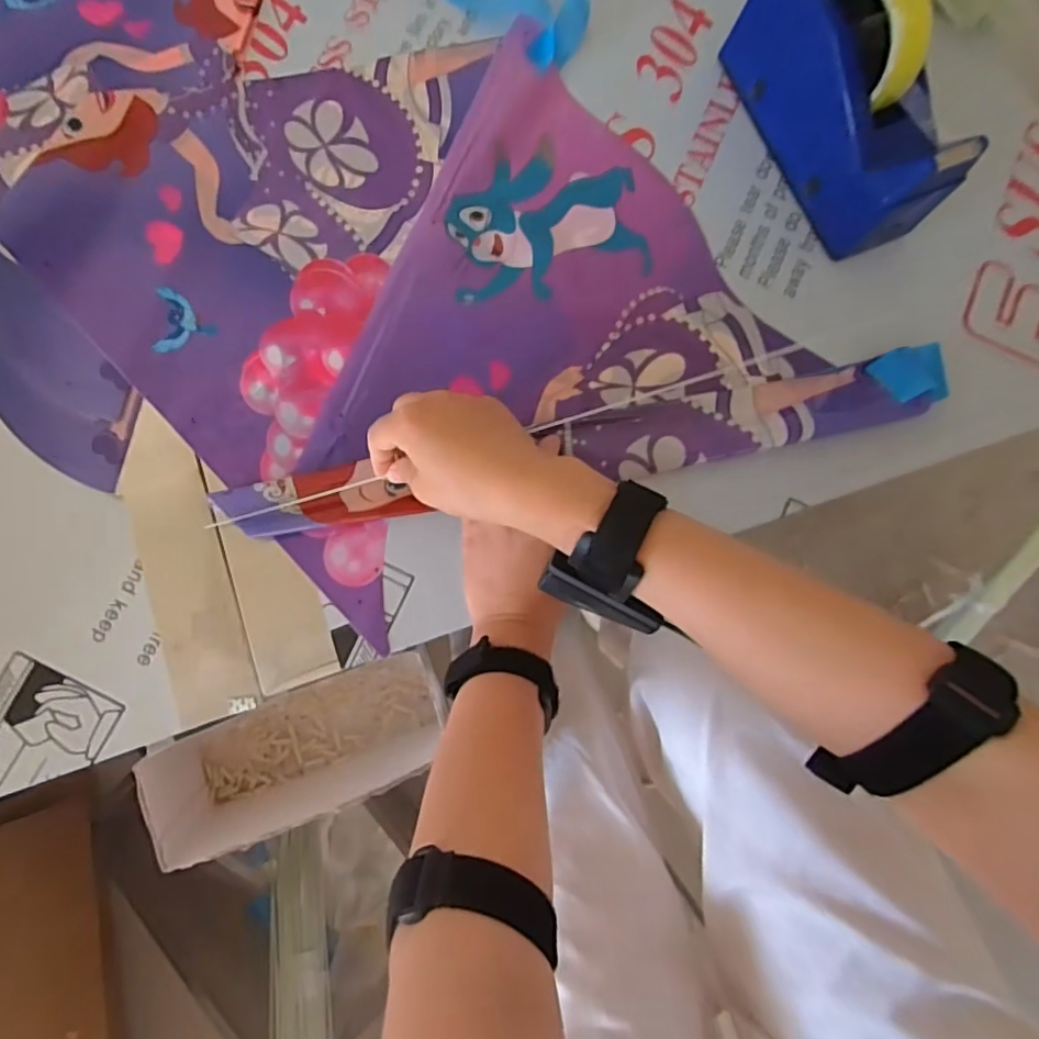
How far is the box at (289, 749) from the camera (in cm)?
48.0
